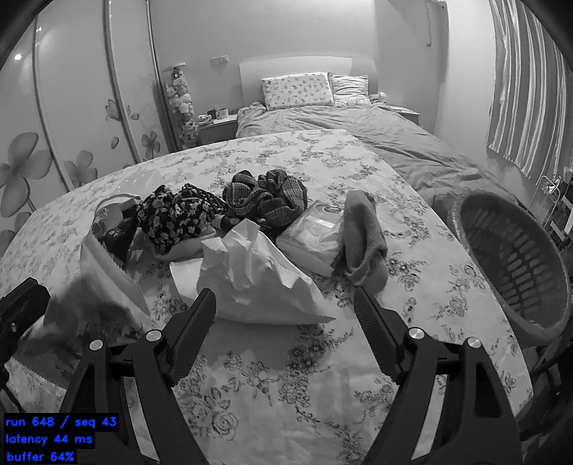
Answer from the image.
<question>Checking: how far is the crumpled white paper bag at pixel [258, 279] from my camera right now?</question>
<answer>about 0.135 m</answer>
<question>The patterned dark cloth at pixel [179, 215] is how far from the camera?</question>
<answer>about 0.182 m</answer>
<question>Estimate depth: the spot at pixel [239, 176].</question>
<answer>about 0.244 m</answer>
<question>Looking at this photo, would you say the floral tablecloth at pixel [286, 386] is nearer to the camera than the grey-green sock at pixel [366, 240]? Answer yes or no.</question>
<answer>yes</answer>
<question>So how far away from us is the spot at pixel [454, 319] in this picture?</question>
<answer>about 0.127 m</answer>
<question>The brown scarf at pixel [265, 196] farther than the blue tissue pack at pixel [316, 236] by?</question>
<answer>about 0.034 m</answer>
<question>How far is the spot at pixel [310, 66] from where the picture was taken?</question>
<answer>about 1.782 m</answer>
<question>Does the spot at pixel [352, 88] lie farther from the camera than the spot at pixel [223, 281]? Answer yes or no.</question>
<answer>yes</answer>
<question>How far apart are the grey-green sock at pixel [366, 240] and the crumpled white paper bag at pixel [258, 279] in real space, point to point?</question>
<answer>about 0.089 m</answer>
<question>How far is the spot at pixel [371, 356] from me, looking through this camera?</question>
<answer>about 0.121 m</answer>
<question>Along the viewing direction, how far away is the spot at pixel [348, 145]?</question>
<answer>about 0.383 m</answer>
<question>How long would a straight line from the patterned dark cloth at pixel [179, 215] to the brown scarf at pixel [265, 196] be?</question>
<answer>about 0.085 m</answer>
